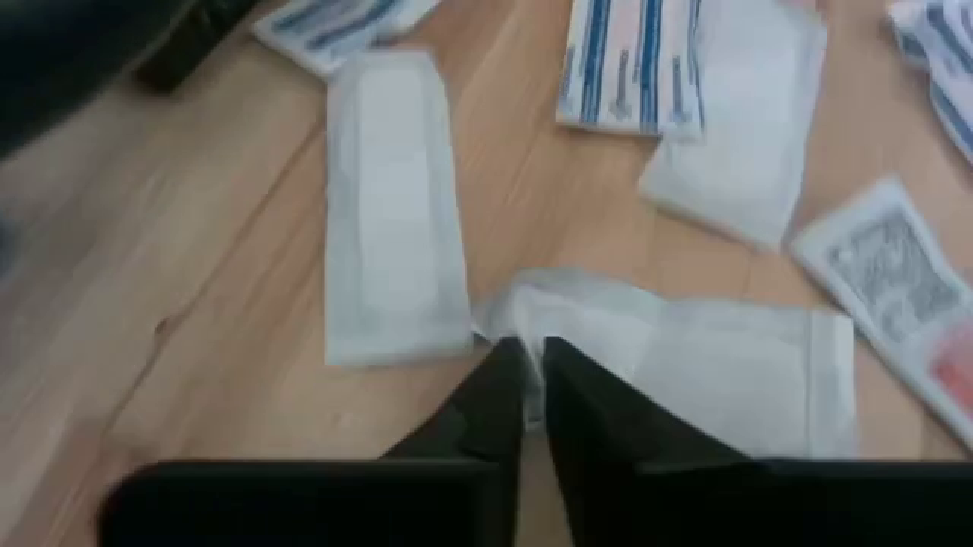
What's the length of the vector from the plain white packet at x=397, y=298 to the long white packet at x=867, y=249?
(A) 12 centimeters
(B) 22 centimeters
A

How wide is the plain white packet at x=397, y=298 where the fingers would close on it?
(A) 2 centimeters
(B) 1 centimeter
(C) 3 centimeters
C

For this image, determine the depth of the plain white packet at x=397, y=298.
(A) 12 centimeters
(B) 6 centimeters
A

